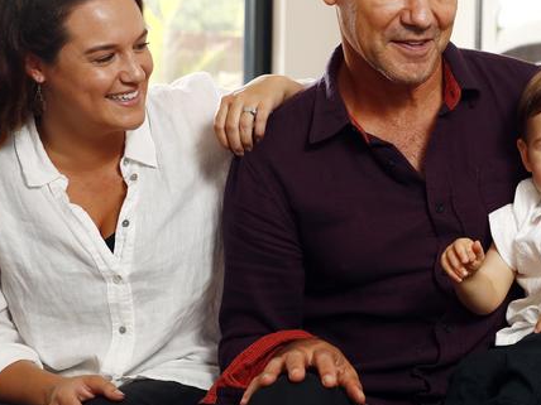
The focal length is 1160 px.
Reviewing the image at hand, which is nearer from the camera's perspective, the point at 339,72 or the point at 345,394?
the point at 345,394

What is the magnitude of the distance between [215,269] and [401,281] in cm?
36

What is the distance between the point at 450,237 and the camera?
6.26 ft

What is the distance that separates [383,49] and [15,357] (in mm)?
799

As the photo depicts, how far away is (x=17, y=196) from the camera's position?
2.00m

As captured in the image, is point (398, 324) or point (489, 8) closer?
point (398, 324)

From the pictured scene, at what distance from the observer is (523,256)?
1.86 metres

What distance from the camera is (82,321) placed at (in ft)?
6.56

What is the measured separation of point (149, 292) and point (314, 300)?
282mm

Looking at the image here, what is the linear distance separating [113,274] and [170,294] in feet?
0.37

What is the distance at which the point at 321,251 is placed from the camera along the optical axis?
1.94m

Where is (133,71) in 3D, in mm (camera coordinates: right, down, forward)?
(-230, -220, 1956)

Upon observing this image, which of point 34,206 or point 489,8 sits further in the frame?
point 489,8

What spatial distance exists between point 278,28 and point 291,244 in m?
3.09

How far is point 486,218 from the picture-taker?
1927mm

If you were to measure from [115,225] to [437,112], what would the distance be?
587mm

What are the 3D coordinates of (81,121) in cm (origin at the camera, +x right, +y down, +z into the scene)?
(-33, -14, 205)

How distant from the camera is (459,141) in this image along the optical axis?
1965mm

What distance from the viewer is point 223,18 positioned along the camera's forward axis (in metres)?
5.06

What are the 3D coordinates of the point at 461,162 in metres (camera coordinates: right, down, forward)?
(0.32, -0.07, 1.95)

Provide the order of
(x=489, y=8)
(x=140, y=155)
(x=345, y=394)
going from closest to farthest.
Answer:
(x=345, y=394), (x=140, y=155), (x=489, y=8)

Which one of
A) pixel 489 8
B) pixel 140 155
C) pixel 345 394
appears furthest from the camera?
pixel 489 8

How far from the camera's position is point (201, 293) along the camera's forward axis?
206 cm
